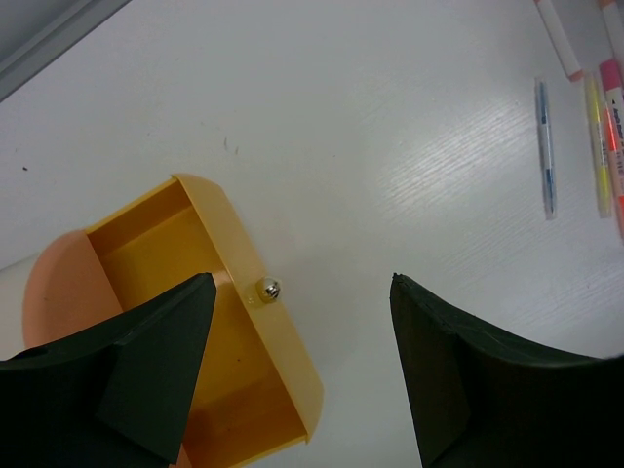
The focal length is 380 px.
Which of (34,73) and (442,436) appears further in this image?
(34,73)

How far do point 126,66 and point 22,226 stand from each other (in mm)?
247

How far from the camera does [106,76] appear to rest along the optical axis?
0.47 meters

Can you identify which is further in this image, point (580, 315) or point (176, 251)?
point (580, 315)

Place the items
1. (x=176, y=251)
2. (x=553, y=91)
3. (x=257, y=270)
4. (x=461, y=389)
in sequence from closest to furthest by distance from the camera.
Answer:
(x=461, y=389), (x=257, y=270), (x=176, y=251), (x=553, y=91)

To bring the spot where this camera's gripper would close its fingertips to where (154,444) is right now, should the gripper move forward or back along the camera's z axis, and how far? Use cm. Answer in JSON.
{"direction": "back", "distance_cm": 5.2}

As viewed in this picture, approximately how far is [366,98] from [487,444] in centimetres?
41.0

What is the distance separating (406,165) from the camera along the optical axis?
42.7cm

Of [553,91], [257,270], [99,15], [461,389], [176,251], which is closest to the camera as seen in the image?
[461,389]

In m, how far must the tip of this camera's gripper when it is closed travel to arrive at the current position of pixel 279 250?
0.30

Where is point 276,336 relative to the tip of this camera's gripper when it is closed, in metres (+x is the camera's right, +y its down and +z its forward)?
(-0.024, 0.061, 0.147)

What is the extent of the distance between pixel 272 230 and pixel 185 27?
10.49 inches

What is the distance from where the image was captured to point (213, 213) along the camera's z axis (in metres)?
0.30

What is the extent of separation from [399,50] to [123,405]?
0.44 meters

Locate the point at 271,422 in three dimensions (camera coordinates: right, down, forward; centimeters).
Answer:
(-3.8, 16.1, 32.4)

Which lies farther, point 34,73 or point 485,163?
point 34,73

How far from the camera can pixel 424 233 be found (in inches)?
16.78

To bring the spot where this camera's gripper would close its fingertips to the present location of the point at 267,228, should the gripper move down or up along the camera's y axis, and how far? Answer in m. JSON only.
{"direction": "up", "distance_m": 0.025}

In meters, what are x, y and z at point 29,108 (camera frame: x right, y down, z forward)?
(-0.367, -0.161, 0.486)

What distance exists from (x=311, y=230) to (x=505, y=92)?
0.854 feet

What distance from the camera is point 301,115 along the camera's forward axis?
0.44m

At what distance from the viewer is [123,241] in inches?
13.95

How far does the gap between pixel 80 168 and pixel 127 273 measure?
7.99 inches

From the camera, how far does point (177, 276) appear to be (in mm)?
358

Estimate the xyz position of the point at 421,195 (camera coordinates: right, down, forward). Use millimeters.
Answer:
(118, -43, 425)

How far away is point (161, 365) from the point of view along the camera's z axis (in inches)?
4.01

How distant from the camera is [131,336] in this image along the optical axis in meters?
0.09
